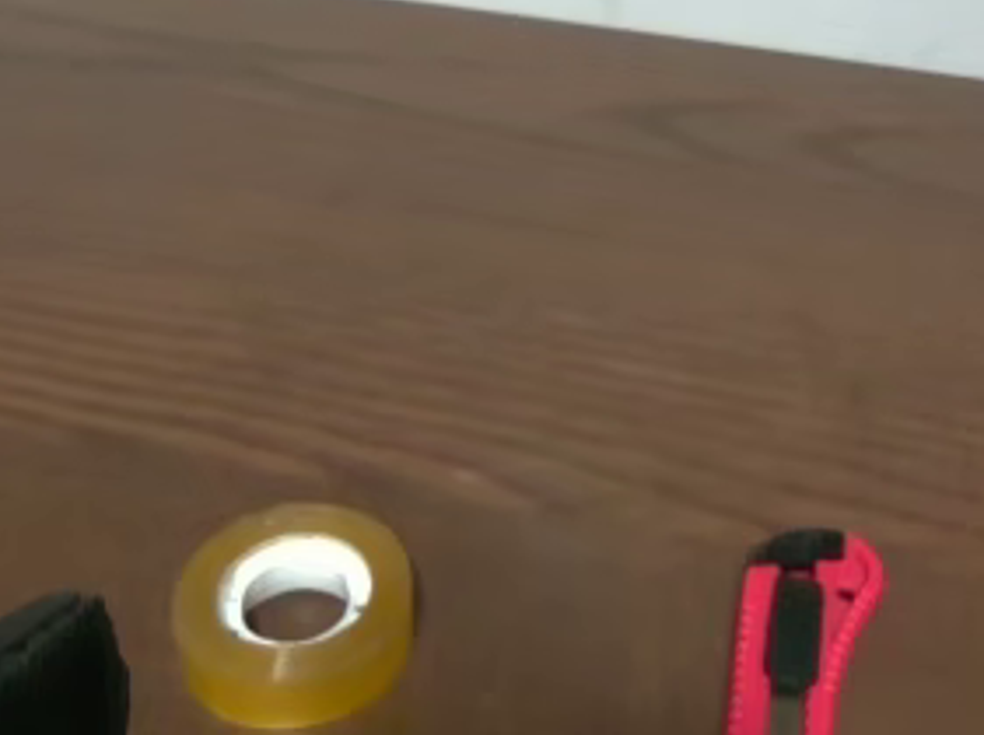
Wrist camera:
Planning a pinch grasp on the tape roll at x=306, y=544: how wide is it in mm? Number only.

56

